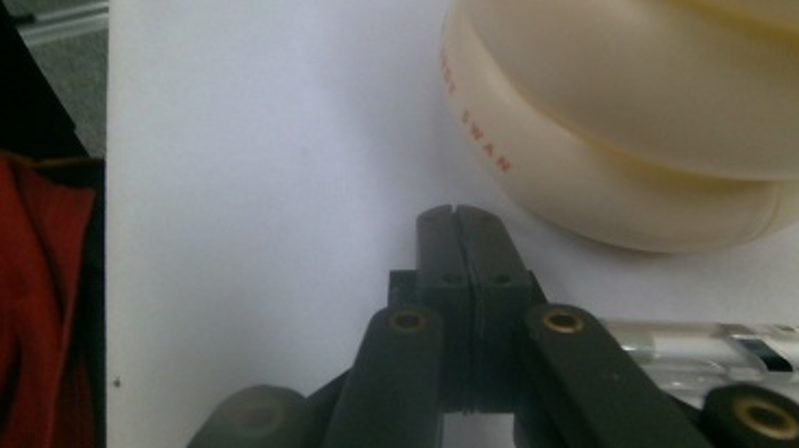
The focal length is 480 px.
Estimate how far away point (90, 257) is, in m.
0.204
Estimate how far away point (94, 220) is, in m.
0.221
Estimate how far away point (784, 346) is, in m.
0.085
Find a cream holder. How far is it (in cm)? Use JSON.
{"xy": [630, 203], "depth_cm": 9.3}
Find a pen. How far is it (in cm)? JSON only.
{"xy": [697, 357], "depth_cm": 8.5}
